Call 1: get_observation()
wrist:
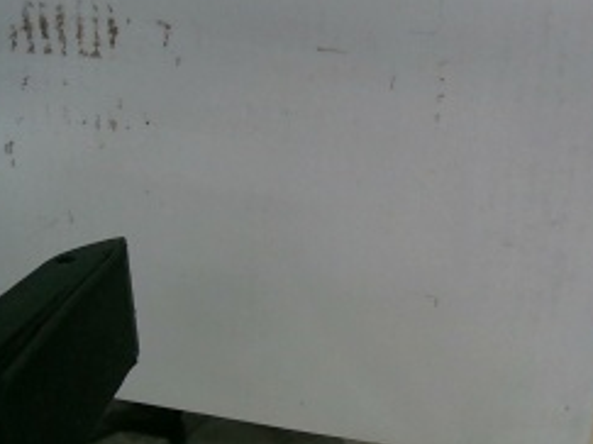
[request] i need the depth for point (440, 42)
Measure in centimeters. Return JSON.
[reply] {"value_cm": 28.5}
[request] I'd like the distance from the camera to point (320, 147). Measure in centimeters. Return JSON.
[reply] {"value_cm": 30.7}
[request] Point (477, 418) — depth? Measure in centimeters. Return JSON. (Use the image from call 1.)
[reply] {"value_cm": 31.5}
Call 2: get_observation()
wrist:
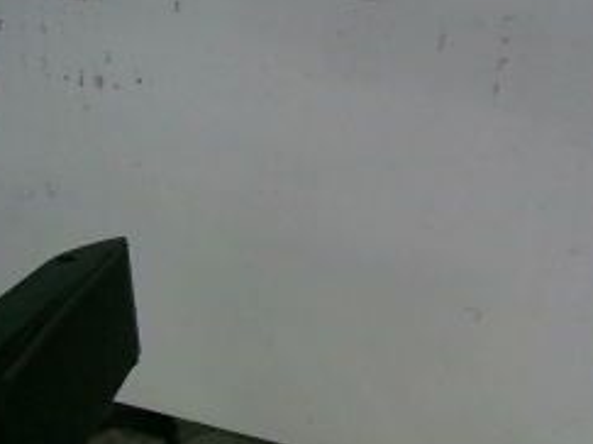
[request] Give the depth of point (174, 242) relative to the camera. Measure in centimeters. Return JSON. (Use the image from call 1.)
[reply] {"value_cm": 33.6}
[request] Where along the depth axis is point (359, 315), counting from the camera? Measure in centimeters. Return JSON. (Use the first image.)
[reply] {"value_cm": 31.9}
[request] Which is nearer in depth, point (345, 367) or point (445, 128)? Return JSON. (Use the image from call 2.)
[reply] {"value": "point (445, 128)"}
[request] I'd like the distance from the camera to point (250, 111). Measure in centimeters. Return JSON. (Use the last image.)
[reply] {"value_cm": 25.9}
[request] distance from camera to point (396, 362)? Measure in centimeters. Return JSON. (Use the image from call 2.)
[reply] {"value_cm": 26.8}
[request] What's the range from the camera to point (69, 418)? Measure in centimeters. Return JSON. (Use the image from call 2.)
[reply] {"value_cm": 7.4}
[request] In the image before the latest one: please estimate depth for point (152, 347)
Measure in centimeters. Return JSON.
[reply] {"value_cm": 35.2}
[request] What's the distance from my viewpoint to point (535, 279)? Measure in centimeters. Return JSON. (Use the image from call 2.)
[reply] {"value_cm": 24.2}
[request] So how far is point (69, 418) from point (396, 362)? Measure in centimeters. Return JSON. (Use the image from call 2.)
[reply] {"value_cm": 21.5}
